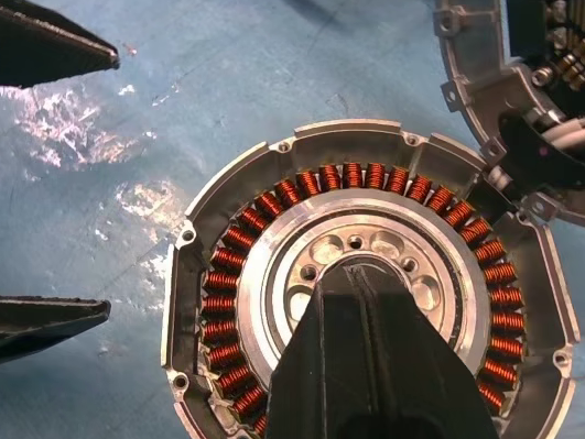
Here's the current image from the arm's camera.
Give the depth of the spot at pixel x=499, y=146 relative to the camera. Roughly is fine. Reply in plain English. -> From the viewpoint of this photo, the spot at pixel x=499, y=146 is 0.11 meters away.
What is the true 3D distance from the spot at pixel x=155, y=2 to the spot at pixel x=499, y=146? Roughly is fine. Reply in plain English. -> The distance from the spot at pixel x=155, y=2 to the spot at pixel x=499, y=146 is 0.15 meters.
Figure out the depth difference between the spot at pixel x=155, y=2 and the closer spot at pixel x=245, y=362
Roughly is fine. Reply in plain English. -> Behind the spot at pixel x=245, y=362, at a greater camera distance, sits the spot at pixel x=155, y=2, by 0.08 meters.
Which is further off, the spot at pixel x=506, y=370 or the spot at pixel x=91, y=428? Reply in plain English. -> Of the spot at pixel x=506, y=370 and the spot at pixel x=91, y=428, the one sitting further away is the spot at pixel x=91, y=428.
